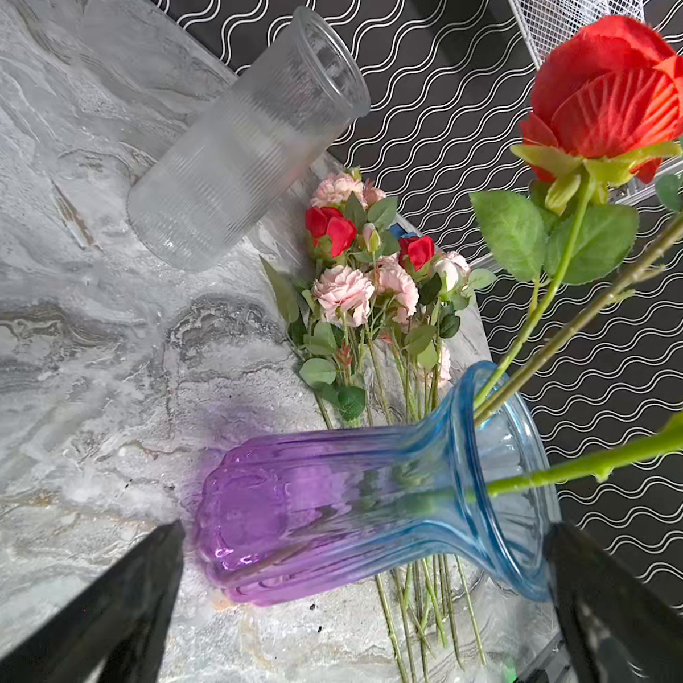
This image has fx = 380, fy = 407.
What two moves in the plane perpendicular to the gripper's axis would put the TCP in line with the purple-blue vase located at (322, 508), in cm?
2.4 centimeters left, 9.8 centimeters down
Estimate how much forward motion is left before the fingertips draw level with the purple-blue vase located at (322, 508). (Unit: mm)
~88 millimeters
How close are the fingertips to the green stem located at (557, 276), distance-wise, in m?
~0.146 meters
